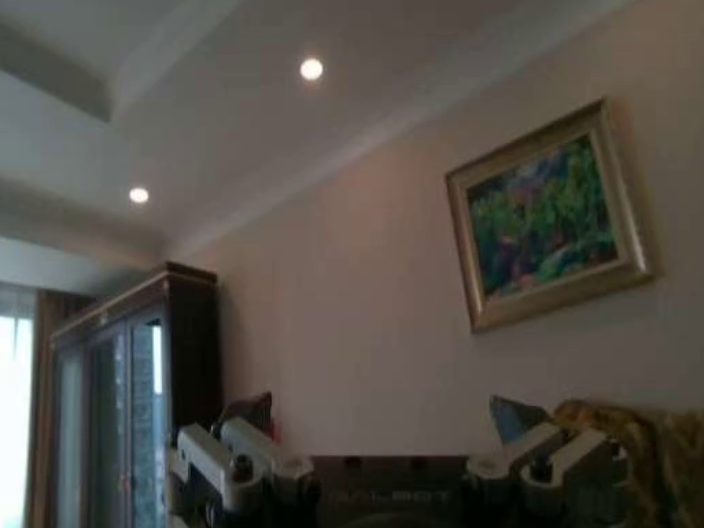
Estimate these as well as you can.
Any idea how far the spot at <561, 6> is from the spot at <623, 166>?
1. 311 cm
2. 32 cm
3. 68 cm
4. 146 cm
3

I'm checking: the spot at <607, 261> further than 80 cm from the camera?
1. No
2. Yes
2

Camera-to-spot at <561, 6> range?
1. 339 cm
2. 530 cm
3. 217 cm
3

What depth does the camera see the spot at <623, 166> at?
1. 825 cm
2. 197 cm
3. 403 cm
2

Tell me how far into the scene the spot at <188, 56> sits, measured from the camera.
1. 432 cm
2. 221 cm
2

What's the distance to the spot at <202, 26> from the camera position?
1. 210 cm
2. 112 cm
3. 393 cm
1

